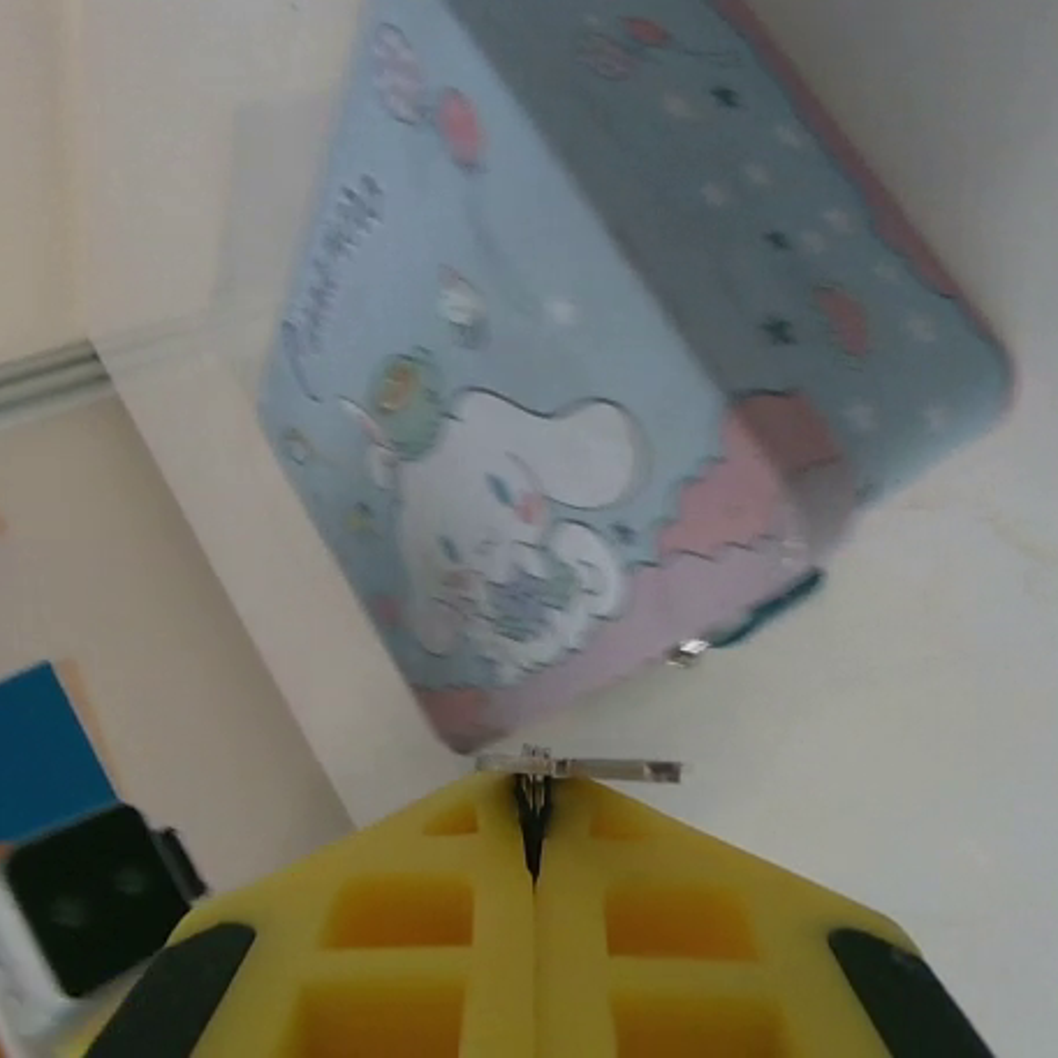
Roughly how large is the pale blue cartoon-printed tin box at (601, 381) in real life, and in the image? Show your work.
Actual span: about 16.6 cm
Edge pixels: (355, 58), (777, 613)
Span in pixels = sqrt((777 - 355)^2 + (613 - 58)^2) = 697 px
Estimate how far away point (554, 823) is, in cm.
8.0
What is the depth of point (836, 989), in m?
0.057
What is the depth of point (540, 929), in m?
0.064
